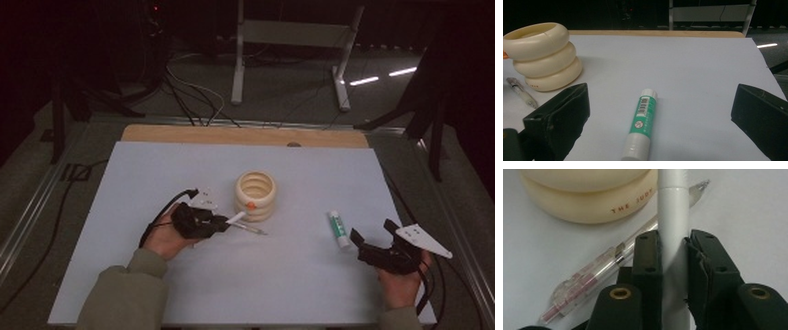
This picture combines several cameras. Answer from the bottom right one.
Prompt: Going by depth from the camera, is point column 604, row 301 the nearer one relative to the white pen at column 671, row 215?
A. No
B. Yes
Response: B

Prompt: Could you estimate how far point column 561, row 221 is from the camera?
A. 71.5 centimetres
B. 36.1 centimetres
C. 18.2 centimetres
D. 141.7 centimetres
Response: C

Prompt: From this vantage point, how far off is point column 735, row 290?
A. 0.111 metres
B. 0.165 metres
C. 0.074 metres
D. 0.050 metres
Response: C

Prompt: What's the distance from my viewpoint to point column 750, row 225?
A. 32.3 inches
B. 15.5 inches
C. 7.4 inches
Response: C

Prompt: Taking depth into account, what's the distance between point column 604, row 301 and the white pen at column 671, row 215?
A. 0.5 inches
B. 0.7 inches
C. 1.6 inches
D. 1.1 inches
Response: C

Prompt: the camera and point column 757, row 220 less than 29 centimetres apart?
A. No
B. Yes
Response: B

